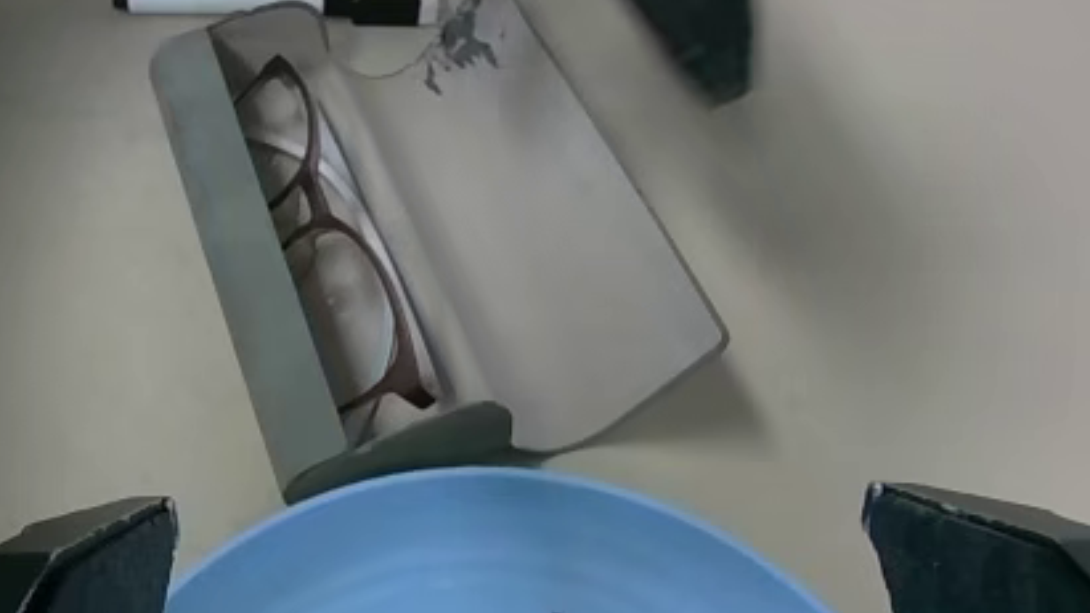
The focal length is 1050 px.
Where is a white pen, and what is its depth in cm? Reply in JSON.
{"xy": [375, 1], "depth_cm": 34.0}
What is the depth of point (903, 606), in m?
0.097
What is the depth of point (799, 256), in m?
0.301
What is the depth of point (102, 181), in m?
0.298
